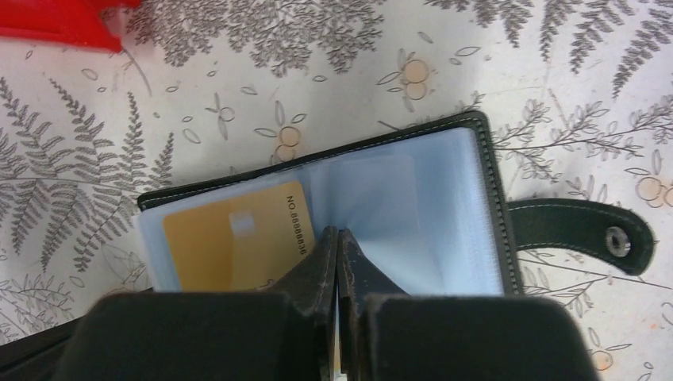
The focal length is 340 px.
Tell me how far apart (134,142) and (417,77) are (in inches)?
5.39

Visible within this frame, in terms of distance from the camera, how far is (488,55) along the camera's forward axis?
0.138m

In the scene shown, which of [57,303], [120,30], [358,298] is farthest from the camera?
[57,303]

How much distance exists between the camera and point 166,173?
16.6 centimetres

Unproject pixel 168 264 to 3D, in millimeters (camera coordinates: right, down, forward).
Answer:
(-75, 31, 150)

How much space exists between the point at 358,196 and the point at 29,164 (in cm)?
17.3

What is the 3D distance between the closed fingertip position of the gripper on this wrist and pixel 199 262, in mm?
63

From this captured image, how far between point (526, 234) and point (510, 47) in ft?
0.253

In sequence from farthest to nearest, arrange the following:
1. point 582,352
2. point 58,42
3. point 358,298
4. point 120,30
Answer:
1. point 120,30
2. point 58,42
3. point 358,298
4. point 582,352

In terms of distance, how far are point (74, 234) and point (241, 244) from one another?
0.100 meters

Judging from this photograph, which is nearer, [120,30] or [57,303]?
[120,30]

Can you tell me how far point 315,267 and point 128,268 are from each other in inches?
5.17

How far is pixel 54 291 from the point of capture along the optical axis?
0.611 ft

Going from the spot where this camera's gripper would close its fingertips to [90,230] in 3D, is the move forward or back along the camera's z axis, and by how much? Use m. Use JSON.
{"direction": "forward", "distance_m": 0.028}

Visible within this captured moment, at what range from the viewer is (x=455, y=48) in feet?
0.458

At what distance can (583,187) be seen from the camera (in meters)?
0.140

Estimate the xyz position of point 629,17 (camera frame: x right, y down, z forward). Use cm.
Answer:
(11.0, -6.7, 12.9)

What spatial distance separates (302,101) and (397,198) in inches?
2.34

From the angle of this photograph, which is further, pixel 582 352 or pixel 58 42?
pixel 58 42

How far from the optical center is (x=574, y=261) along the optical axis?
0.475 feet

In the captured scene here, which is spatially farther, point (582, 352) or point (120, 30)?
point (120, 30)

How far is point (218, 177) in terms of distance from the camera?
16.2 centimetres

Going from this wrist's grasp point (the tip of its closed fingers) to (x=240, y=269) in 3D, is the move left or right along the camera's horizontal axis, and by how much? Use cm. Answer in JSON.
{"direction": "left", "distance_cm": 4.4}

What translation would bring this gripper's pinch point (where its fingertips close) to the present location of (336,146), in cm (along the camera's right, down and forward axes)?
(0.0, -4.0, 0.3)

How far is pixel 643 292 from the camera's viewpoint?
0.468 feet

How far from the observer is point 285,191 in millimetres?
146

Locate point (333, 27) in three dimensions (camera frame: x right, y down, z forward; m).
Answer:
(-0.003, -0.071, 0.145)
